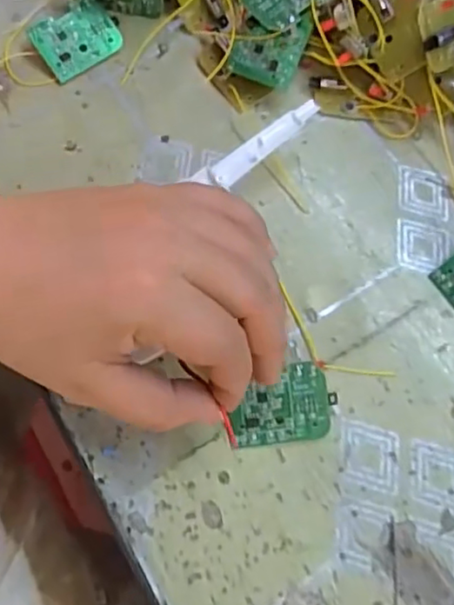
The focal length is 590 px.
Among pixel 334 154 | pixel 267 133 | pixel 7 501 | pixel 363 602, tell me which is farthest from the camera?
pixel 7 501

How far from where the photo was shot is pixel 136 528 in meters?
0.252

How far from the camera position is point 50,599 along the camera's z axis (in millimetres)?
325

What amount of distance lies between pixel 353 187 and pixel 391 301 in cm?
6.1

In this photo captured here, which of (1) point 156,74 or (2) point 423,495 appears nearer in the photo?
(2) point 423,495

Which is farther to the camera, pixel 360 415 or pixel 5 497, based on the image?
pixel 5 497

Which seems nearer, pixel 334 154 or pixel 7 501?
pixel 334 154

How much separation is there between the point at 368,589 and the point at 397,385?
0.266ft

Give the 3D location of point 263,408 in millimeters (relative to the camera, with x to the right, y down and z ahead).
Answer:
(15, 43, 257)

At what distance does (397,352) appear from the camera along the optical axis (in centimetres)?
27.3

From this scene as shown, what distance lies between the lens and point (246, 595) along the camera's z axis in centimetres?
24.5

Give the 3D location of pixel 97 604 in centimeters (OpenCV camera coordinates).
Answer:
(-7.4, 17.1, 36.1)

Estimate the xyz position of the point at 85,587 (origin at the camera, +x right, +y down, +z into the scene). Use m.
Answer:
(-0.081, 0.160, 0.359)

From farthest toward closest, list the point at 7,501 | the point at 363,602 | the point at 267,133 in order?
the point at 7,501
the point at 267,133
the point at 363,602

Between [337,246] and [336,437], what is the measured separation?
3.45 inches

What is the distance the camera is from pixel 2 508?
33.4 cm

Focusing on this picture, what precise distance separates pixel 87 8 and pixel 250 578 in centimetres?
28.5

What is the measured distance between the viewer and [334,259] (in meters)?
0.284

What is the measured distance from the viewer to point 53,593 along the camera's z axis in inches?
12.96

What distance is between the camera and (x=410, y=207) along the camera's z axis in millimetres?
294

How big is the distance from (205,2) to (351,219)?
0.472 ft

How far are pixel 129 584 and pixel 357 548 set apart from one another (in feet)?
0.719

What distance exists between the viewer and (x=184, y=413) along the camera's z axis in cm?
22.0
